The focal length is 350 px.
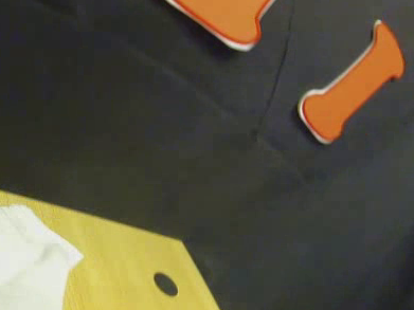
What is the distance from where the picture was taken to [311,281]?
26.31 inches

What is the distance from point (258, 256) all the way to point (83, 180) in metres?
0.39

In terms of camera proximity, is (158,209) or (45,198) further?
(158,209)

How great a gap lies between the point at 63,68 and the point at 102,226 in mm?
343

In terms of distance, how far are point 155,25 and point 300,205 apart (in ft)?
1.55

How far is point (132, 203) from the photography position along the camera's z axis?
0.58 meters

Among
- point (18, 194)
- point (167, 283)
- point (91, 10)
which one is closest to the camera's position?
point (91, 10)

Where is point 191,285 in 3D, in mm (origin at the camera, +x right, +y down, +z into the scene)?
(-17, 283, 633)

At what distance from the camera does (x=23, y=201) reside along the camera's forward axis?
0.47 meters

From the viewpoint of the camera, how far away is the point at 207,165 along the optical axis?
56.6 centimetres

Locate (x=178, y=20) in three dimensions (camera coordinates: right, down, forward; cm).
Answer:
(-1.3, -17.6, 37.6)

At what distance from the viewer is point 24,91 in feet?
1.16

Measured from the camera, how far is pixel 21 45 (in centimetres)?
31.6

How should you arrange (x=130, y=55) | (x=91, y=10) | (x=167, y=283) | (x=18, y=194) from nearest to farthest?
1. (x=91, y=10)
2. (x=130, y=55)
3. (x=18, y=194)
4. (x=167, y=283)

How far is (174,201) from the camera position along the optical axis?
1.982 feet

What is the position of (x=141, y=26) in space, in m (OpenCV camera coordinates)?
(-0.055, -0.166, 0.365)

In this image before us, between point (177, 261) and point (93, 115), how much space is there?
0.41 m

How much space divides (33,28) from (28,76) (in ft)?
0.23

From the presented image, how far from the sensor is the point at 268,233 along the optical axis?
0.66 metres

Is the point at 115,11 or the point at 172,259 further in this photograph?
the point at 172,259

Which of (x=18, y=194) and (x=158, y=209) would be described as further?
(x=158, y=209)

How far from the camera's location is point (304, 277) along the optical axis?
665 millimetres

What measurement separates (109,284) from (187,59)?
369 millimetres
